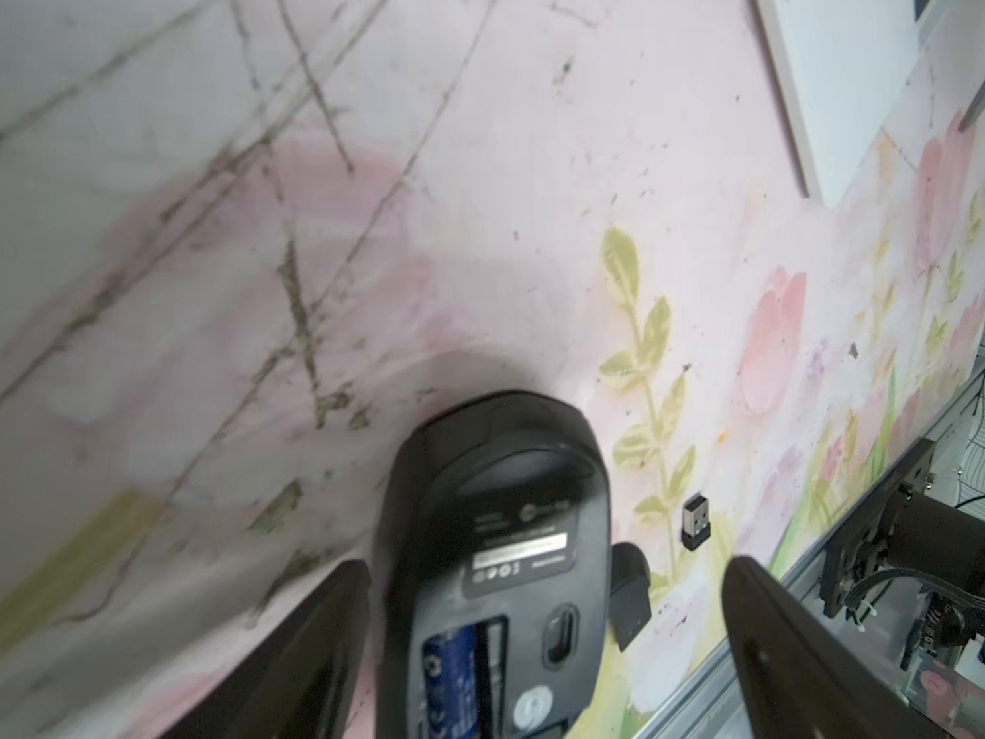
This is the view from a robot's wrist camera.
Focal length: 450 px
The receiver would end up on which side, left or right, if the picture were turned through 360°? -> right
Is a left pan the correct fix for the receiver being off-centre? -> no
Does the mouse fail to be nearer the camera than the receiver? -> no
If a robot cleared objects in order of distance from the camera, farthest first, would the receiver be cleared before the mouse? -> yes
